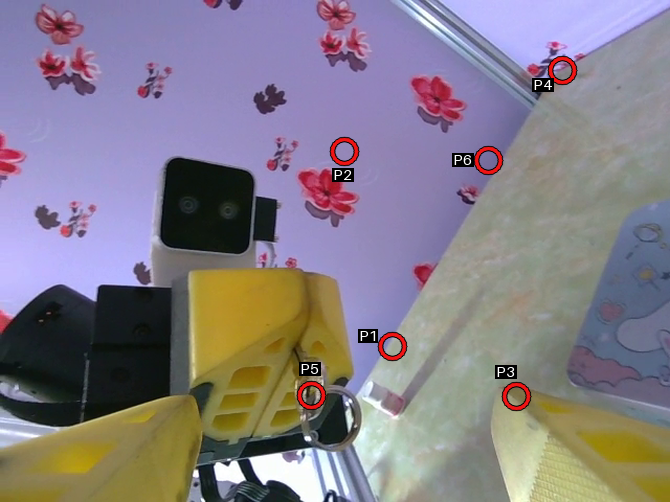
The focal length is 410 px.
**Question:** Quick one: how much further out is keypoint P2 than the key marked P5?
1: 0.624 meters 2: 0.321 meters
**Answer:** 1

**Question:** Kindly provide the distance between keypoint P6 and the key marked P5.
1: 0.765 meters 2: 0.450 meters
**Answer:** 1

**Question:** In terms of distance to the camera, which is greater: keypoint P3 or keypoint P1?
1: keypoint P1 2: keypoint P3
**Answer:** 1

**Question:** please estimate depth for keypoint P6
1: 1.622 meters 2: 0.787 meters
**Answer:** 2

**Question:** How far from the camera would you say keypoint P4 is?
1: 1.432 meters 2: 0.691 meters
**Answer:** 2

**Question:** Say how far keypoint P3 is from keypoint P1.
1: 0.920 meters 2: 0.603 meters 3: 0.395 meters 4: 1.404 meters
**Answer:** 2

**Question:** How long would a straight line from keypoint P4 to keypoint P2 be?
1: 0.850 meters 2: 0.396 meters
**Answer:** 2

